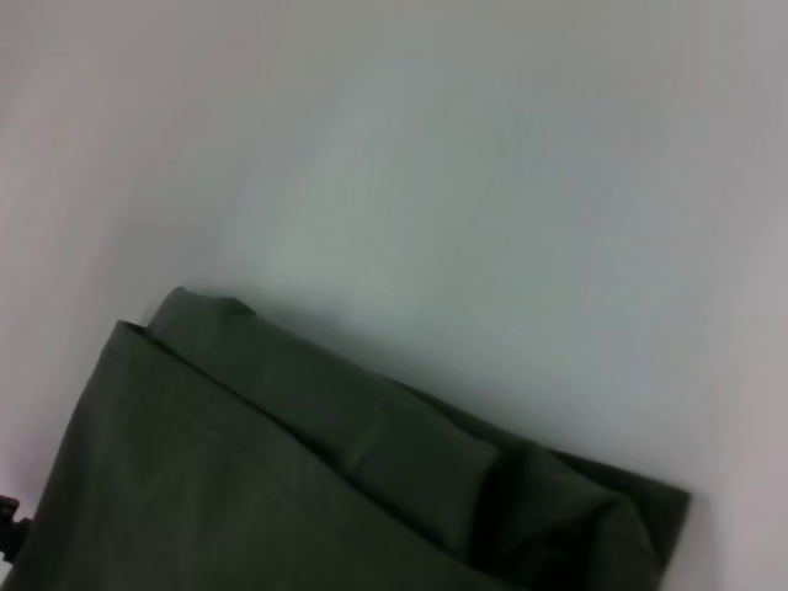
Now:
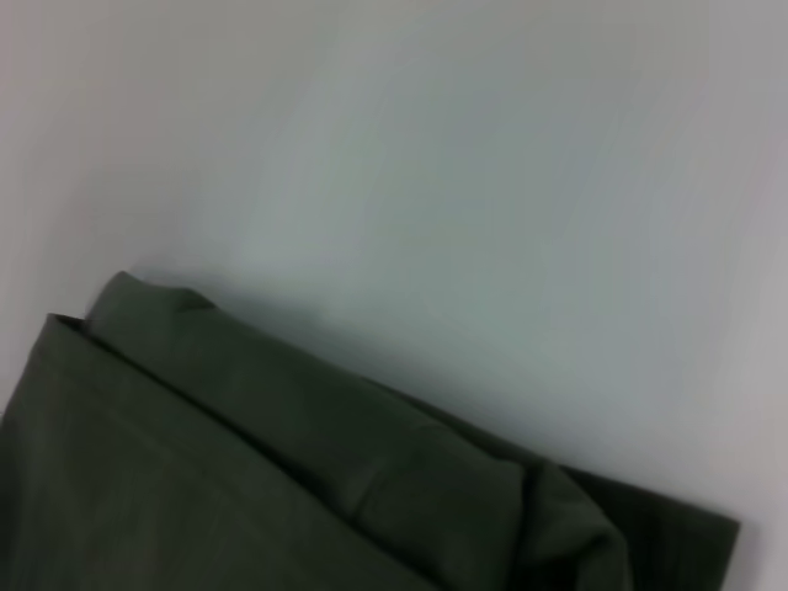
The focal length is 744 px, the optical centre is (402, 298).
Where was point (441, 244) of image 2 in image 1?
[447, 258]
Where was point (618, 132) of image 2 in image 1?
[600, 162]
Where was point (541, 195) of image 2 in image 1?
[533, 216]
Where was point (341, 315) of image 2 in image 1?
[360, 320]
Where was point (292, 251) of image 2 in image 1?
[318, 265]
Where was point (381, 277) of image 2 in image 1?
[395, 287]
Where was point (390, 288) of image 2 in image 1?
[403, 297]
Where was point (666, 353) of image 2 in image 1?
[636, 352]
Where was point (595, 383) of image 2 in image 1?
[575, 378]
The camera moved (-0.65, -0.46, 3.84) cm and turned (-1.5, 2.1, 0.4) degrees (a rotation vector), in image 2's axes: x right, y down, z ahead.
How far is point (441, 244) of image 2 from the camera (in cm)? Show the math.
In image 1: (447, 258)
Lens distortion: small
Without the rotation = (447, 258) rotated by (1.5, -2.1, -0.4) degrees = (419, 238)
Shift in x = 419 - 441 = -22 px
Pixels from centre = 419 - 402 = 17 px
Depth = (focal length * move right - pixels from centre * move ahead) / shift = (744 * (-0.65) - 17 * 3.84) / (-22) = (-483.6 - 65.28) / (-22) = -548.88 / (-22) = 24.9 cm
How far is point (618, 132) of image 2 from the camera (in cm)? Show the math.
In image 1: (600, 162)
Lens distortion: small
Without the rotation = (600, 162) rotated by (1.5, -2.1, -0.4) degrees = (571, 142)
Shift in x = 571 - 618 = -47 px
Pixels from centre = 571 - 402 = 169 px
Depth = (focal length * move right - pixels from centre * move ahead) / shift = (744 * (-0.65) - 169 * 3.84) / (-47) = (-483.6 - 648.96) / (-47) = -1132.56 / (-47) = 24.1 cm
